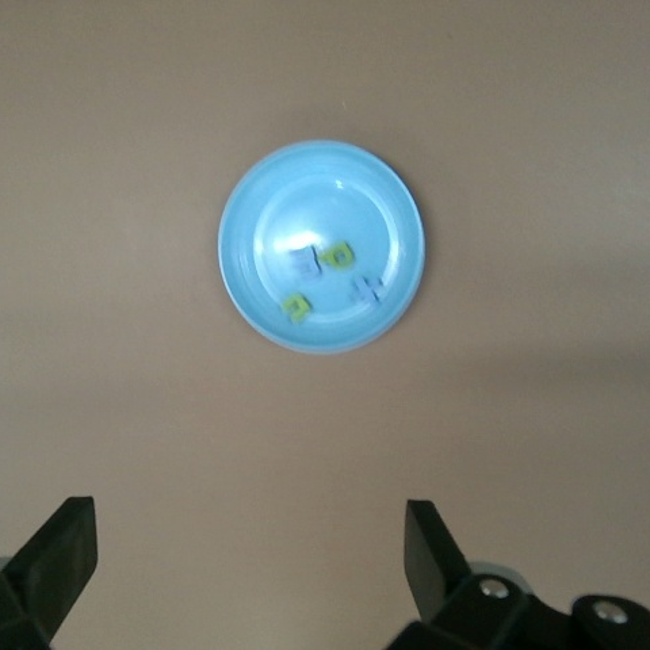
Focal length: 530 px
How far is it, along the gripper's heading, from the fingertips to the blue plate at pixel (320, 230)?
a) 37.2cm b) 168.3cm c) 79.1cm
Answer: a)
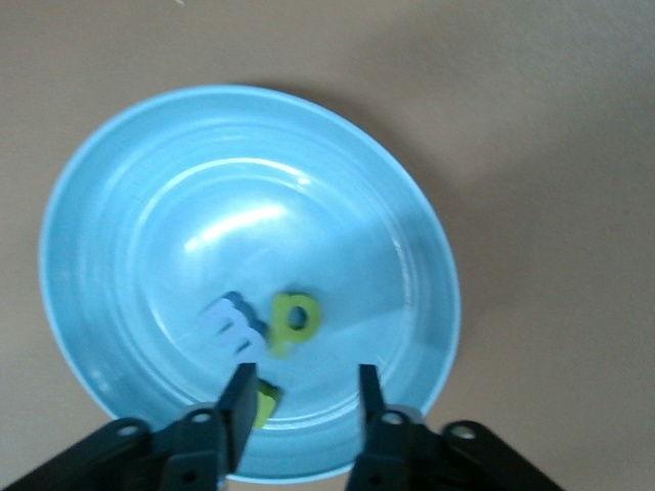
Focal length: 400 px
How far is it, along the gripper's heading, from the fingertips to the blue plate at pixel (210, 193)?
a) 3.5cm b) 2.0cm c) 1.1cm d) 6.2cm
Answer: a)
